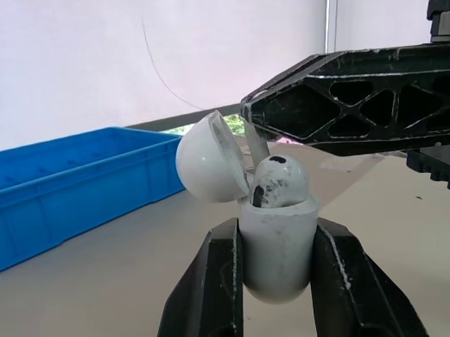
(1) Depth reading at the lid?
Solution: 7.9 cm
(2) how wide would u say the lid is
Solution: 1.6 cm
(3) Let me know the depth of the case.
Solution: 7.9 cm
